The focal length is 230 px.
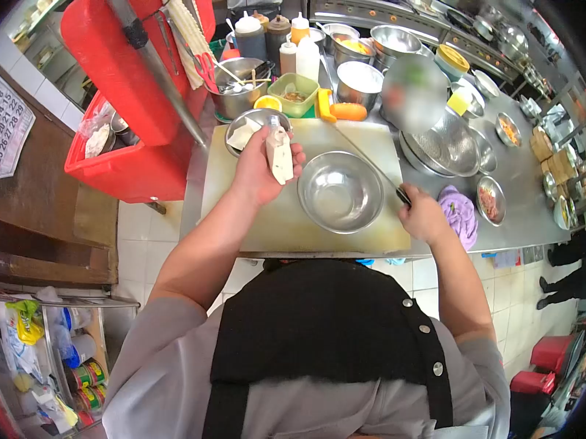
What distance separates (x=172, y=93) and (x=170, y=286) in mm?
392

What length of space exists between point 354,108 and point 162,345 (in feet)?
2.050

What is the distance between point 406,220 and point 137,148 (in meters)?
0.710

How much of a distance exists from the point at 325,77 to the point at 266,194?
53.2 centimetres

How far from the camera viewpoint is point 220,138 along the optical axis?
553 mm

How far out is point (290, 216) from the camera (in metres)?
0.538

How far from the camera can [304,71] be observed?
0.539 metres

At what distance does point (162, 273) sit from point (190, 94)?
0.556 meters

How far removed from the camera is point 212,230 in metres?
0.313

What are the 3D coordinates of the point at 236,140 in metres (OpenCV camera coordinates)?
(-0.124, -0.176, 0.466)

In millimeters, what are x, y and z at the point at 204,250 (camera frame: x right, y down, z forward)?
(-125, 44, 300)

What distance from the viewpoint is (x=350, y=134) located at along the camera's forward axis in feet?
1.683

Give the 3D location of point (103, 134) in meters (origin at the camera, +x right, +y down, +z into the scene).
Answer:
(-0.668, -0.313, 0.545)

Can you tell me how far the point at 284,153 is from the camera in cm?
35.6

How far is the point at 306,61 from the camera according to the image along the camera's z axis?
0.508 meters

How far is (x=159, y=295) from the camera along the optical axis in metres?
0.271

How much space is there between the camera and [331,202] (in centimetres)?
47.7
